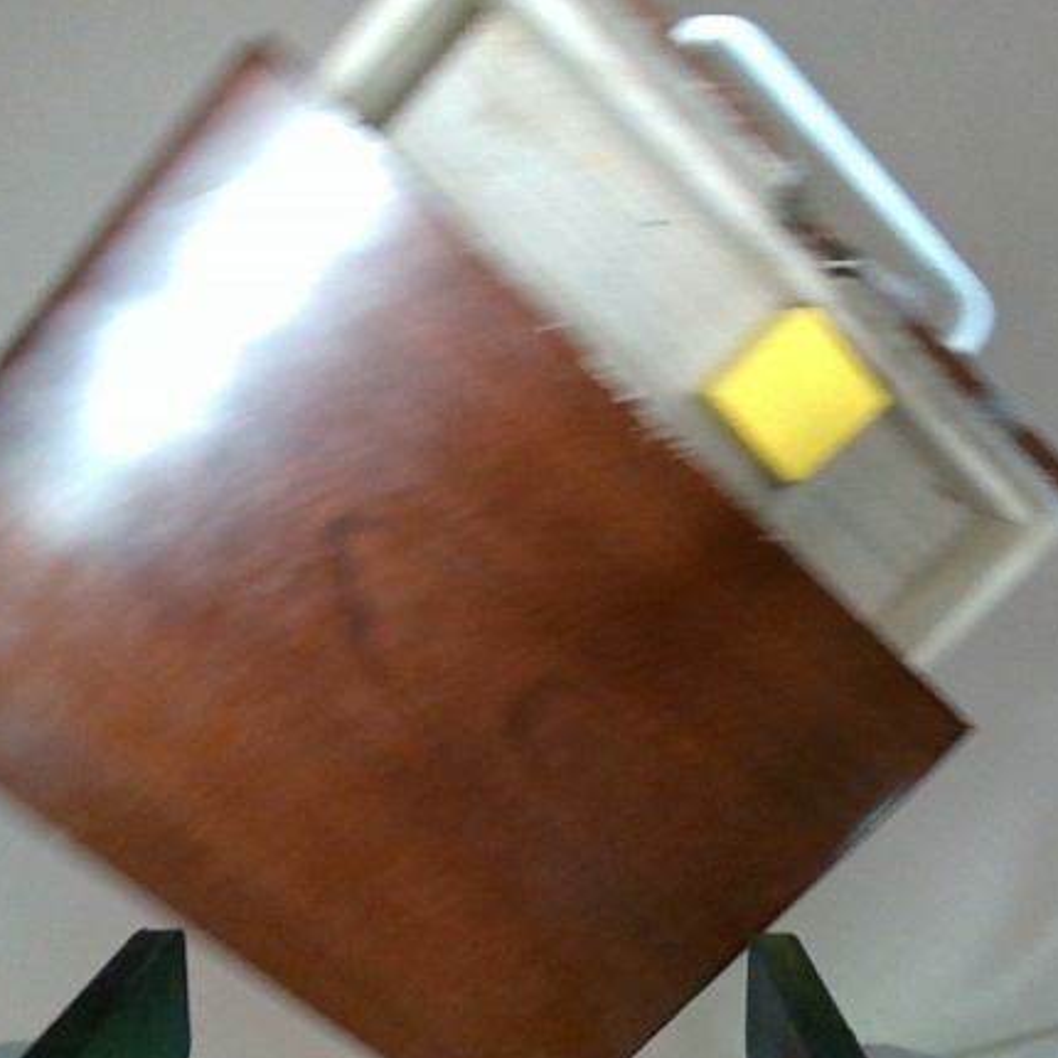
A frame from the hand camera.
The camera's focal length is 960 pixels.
(1) In this picture, how far from the camera is the block at (793,392)? In m, please.
Solution: 0.385m
(2) Measure the width of the block at (793,392) from the image. In m, please.
Solution: 0.055m
